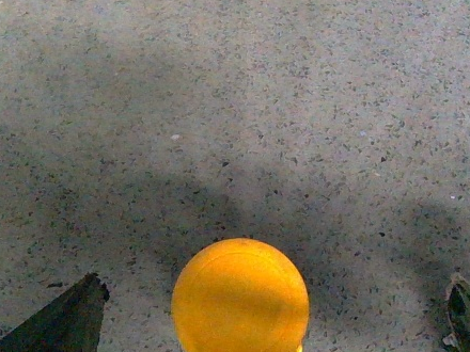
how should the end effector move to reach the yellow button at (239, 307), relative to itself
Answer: 0.7 cm to the left, 0.9 cm down, 0.4 cm forward
